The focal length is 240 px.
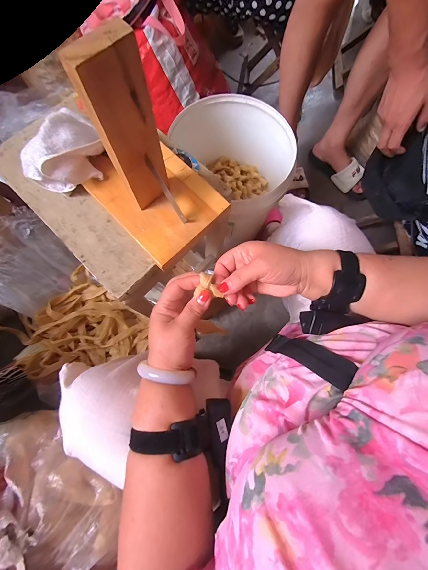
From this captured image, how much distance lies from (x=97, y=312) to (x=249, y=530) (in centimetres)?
62.3

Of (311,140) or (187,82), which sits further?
(311,140)

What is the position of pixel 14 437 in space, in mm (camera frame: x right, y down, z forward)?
(-335, 257, 412)

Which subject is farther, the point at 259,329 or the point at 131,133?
the point at 259,329

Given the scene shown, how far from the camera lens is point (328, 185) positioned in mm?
926

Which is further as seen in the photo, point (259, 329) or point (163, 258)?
point (259, 329)

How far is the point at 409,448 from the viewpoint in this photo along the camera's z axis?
0.150 m

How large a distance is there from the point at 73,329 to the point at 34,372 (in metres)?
0.137

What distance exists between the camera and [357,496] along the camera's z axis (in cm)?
14.6

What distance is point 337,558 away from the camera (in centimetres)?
13.1

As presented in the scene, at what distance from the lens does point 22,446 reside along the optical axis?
1.372ft

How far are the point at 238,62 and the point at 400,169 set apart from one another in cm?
101.5

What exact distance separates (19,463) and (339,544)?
50.5cm

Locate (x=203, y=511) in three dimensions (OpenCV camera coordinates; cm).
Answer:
(-1.1, 23.1, 24.9)

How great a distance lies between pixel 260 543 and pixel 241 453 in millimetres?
106

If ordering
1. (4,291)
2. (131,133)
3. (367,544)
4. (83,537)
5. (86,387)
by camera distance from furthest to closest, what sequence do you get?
(4,291)
(83,537)
(86,387)
(131,133)
(367,544)

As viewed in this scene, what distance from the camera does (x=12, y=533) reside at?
1.132 ft

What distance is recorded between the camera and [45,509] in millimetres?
366

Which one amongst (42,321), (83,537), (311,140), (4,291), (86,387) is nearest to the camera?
(86,387)

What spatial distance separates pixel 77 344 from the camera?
26.64 inches

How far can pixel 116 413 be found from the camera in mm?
296

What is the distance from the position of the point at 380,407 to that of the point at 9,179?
1.877 feet

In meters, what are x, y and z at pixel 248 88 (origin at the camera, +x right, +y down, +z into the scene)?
(0.134, -0.771, 0.957)
